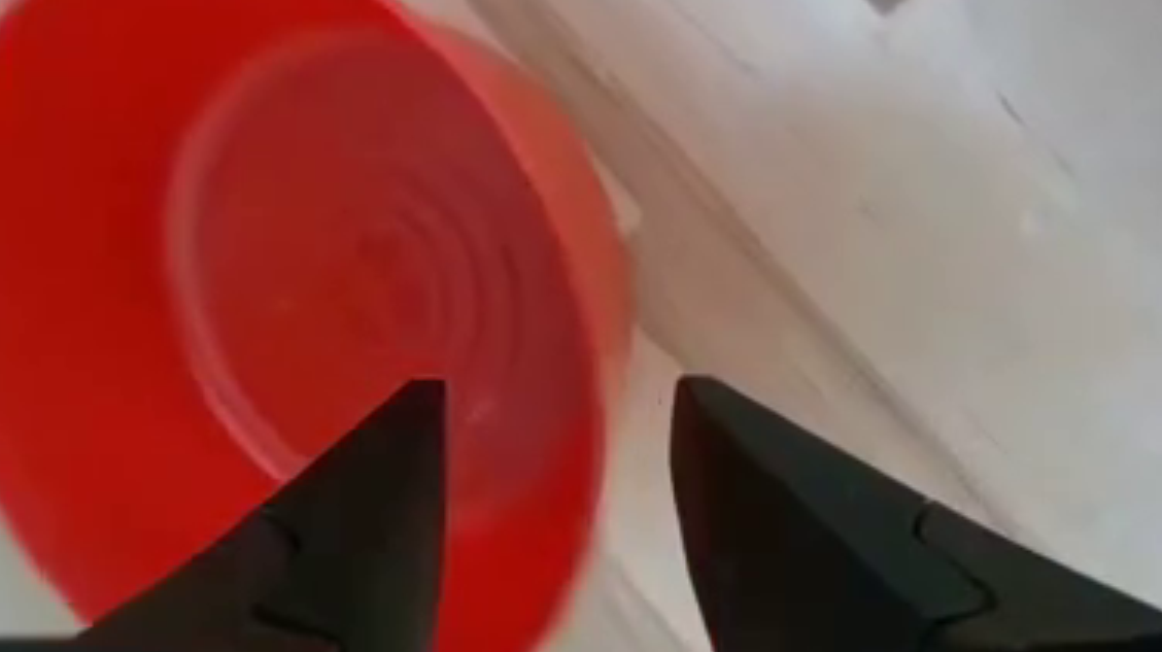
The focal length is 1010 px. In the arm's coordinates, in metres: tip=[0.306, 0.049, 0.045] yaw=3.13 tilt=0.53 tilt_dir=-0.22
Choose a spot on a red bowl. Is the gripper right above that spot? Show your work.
Red bowl: pixel (273, 211)
Going straight down, the gripper lands at: (730, 316)
Error right in the picture ≈ -0.077 m
Error up in the picture ≈ 0.010 m
Picture right, in the arm's axes = (cos(yaw), sin(yaw)) = (cos(3.13), sin(3.13)) = (-1.000, 0.012)
Picture up, in the arm's axes = (-sin(yaw), cos(yaw)) = (-0.012, -1.000)
Move = error right × picture right + error up × picture up = -0.077 × (-1.000, 0.012) + 0.010 × (-0.012, -1.000) = (0.077, -0.011) m
New position = tip + move = (0.306, 0.049) + (0.077, -0.011) = (0.383, 0.038) m
Length of the move = √(0.077² + (-0.011)²) = 0.078 m
Lined up (within 0.02 m)? 0.078 ≥ 0.02, so no
